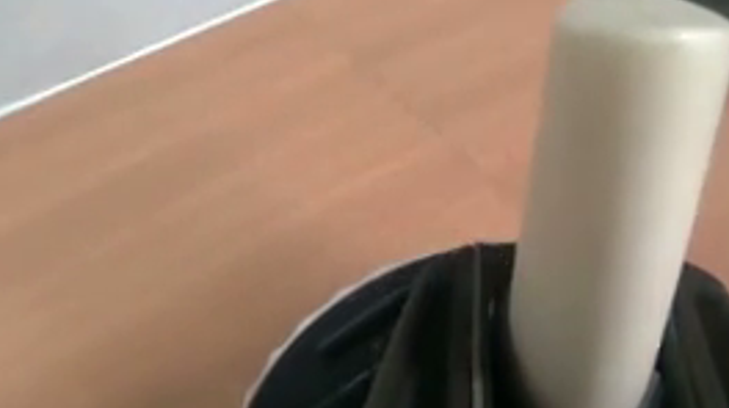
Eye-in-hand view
1. Is the point at <100, 348> nearer the camera than the point at <479, 81> is?
Yes.
2. I'd like to know the distance between the point at <172, 183> and the point at <208, 166>. Report lengths in cm. No need to be exact.
2
3. For this image, determine the depth of the point at <1, 64>. Report lengths in cm. No need to be exact.
62
4. Which is the far one, the point at <172, 183> or the point at <230, 20>?
point at <230, 20>
5. How far away does the point at <45, 136> sit from the point where this was shot? Report lengths in cm. No need to be exact.
59
6. Say how far the point at <100, 348> is from the point at <230, 20>. Report lengths in cm. No need to be exact.
28
7. Based on this photo, what's the distance between the point at <1, 64> and the point at <479, 81>? Report lengths in cm. No need to be exact.
30
8. The point at <208, 166>: more than 40 centimeters from the lens or not?
Yes.
